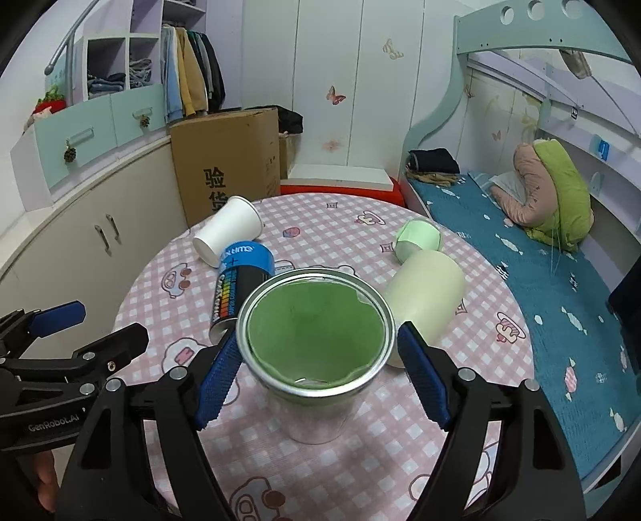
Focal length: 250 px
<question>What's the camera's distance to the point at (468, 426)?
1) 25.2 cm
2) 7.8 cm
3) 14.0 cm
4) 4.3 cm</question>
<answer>4) 4.3 cm</answer>
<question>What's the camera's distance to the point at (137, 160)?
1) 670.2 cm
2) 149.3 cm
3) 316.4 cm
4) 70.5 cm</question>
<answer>4) 70.5 cm</answer>
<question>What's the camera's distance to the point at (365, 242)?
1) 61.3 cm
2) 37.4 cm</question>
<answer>2) 37.4 cm</answer>
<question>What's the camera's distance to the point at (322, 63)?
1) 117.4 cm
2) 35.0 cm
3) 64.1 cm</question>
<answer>1) 117.4 cm</answer>
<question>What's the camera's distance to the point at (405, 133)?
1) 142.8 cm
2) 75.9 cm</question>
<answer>1) 142.8 cm</answer>
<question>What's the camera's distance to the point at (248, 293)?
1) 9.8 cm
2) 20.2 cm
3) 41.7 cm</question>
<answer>2) 20.2 cm</answer>
